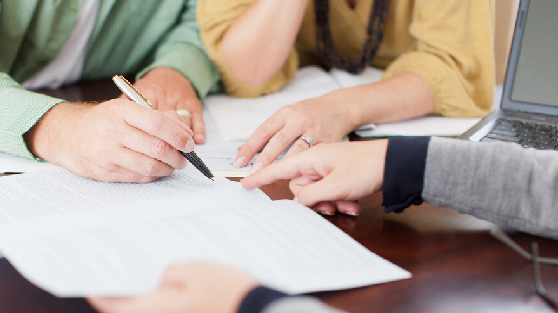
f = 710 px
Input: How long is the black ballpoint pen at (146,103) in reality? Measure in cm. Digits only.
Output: 14.1
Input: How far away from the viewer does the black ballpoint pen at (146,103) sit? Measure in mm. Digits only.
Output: 703
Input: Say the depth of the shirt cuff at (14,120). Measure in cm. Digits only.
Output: 74.3
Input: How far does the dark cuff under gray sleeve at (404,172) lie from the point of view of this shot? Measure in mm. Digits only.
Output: 588
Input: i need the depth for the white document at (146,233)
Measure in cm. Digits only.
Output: 53.2
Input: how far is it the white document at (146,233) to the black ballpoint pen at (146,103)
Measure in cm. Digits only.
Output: 20.8
